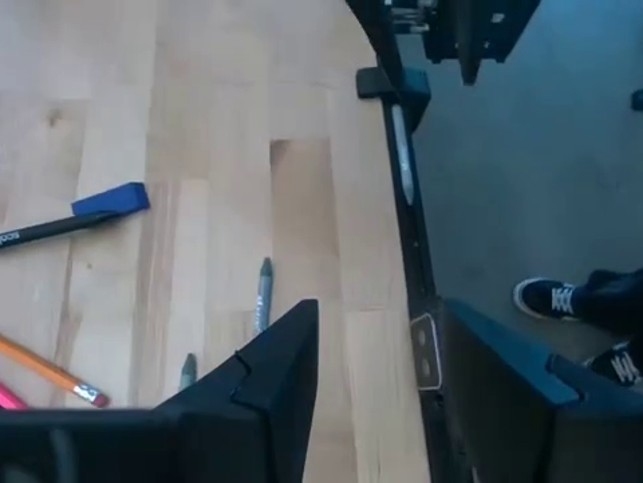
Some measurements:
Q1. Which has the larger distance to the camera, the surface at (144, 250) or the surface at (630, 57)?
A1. the surface at (630, 57)

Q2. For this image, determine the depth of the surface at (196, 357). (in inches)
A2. 11.1 inches

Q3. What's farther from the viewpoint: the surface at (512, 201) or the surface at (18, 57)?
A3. the surface at (512, 201)

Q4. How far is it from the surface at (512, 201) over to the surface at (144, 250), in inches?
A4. 45.6 inches

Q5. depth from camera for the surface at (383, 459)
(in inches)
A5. 10.3 inches

